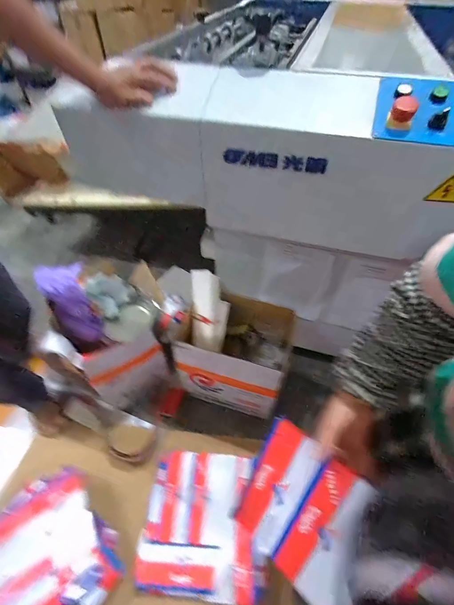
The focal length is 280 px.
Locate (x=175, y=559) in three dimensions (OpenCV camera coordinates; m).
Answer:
(-0.148, 0.739, 0.812)

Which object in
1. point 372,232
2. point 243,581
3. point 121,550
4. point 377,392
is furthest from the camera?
point 121,550

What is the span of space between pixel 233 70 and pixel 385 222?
1.539 feet

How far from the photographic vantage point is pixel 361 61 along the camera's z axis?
1.226m

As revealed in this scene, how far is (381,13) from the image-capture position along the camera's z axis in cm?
105.7

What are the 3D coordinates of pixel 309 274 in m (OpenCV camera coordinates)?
(0.248, -0.085, 0.850)

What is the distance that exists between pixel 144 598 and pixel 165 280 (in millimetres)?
1229

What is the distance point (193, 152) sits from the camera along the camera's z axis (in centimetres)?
59.3

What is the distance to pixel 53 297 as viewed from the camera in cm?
95.8

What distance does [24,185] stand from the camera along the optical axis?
147.9 centimetres

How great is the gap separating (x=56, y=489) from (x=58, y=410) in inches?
10.95

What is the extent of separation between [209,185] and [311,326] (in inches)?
23.90

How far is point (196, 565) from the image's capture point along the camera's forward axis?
80.5 cm

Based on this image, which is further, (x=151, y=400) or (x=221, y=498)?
(x=151, y=400)

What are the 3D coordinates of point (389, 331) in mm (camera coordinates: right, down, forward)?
(229, 41, 397)

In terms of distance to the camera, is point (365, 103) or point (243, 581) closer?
point (365, 103)

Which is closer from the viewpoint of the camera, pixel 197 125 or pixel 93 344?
pixel 197 125

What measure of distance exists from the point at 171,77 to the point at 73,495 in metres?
1.164

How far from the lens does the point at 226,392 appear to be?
3.316ft

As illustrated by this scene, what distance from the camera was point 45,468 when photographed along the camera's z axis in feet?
3.516

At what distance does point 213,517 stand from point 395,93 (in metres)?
1.155

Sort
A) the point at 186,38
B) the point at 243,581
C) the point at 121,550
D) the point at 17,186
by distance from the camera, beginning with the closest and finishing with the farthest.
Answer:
the point at 243,581 → the point at 121,550 → the point at 186,38 → the point at 17,186

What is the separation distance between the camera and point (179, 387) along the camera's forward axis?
116.7cm
